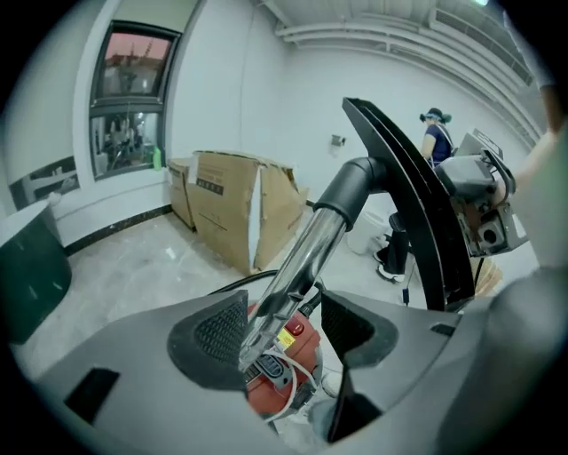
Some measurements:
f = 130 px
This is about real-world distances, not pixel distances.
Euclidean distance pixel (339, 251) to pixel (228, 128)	183.0 centimetres
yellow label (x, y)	(288, 336)
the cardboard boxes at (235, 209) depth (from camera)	56.9 centimetres
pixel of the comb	Not found
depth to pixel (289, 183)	81.2 centimetres
